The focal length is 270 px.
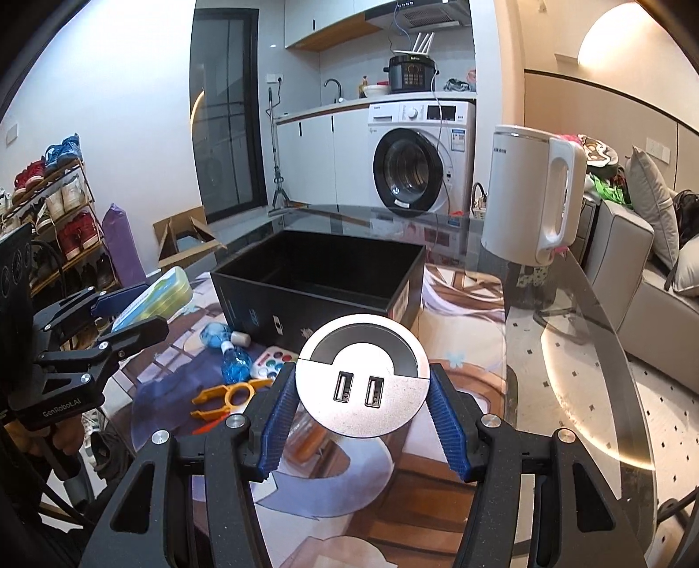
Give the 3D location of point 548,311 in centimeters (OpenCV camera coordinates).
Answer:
(25.0, 3.0, 27.3)

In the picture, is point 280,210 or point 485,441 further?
point 280,210

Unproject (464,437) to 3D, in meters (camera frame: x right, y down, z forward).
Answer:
(0.035, 0.046, 0.067)

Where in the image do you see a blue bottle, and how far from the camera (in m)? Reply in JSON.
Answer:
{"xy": [235, 363], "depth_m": 0.211}

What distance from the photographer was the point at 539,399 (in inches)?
6.70

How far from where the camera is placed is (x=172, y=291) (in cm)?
15.3

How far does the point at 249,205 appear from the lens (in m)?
2.30

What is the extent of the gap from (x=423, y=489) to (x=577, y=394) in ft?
0.55

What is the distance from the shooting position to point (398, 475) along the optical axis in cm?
13.7

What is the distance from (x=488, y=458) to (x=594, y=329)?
0.32 metres

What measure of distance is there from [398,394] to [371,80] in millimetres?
2394

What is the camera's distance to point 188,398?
0.637 feet

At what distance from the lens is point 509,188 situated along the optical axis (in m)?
0.35

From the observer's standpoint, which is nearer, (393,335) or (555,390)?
(393,335)

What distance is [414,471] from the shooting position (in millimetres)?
138

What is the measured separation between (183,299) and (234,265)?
0.11 metres

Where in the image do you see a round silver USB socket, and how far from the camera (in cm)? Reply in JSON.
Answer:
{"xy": [361, 377], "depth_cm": 10.7}

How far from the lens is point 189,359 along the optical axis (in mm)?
238

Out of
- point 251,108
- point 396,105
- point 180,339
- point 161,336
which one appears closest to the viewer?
point 161,336
